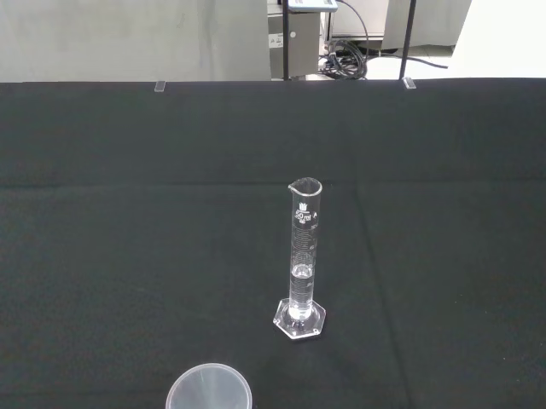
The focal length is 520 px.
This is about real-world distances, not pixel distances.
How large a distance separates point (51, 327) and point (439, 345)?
437 millimetres

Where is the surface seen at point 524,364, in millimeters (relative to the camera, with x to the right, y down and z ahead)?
(267, 171, 565)

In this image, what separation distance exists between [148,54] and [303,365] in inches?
43.61

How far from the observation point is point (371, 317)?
2.000 ft

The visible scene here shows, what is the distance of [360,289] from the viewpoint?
64.2cm

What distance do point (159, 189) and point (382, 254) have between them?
1.125 feet

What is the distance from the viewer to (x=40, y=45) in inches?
53.67

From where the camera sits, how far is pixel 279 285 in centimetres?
64.4

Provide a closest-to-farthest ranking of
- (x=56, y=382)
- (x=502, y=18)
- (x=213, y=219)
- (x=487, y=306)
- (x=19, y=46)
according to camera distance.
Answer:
(x=56, y=382) < (x=487, y=306) < (x=213, y=219) < (x=19, y=46) < (x=502, y=18)

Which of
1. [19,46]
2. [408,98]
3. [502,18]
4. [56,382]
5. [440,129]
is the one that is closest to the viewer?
[56,382]

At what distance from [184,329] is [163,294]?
0.061 m

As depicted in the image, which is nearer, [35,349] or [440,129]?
[35,349]

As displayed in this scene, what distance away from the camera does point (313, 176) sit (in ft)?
2.674

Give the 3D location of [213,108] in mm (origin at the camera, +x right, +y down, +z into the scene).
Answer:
(-114, -181, 970)

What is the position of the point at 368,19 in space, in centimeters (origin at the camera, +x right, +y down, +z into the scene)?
(43.3, -87.1, 244.5)

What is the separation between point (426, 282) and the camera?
65.1 centimetres

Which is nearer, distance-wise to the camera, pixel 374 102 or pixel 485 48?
pixel 374 102

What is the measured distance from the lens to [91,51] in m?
1.394

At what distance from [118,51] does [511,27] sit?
119.6 centimetres

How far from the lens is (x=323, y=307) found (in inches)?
24.37

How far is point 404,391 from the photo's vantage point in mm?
540

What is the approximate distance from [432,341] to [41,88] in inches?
33.73

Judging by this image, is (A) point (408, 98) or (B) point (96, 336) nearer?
(B) point (96, 336)
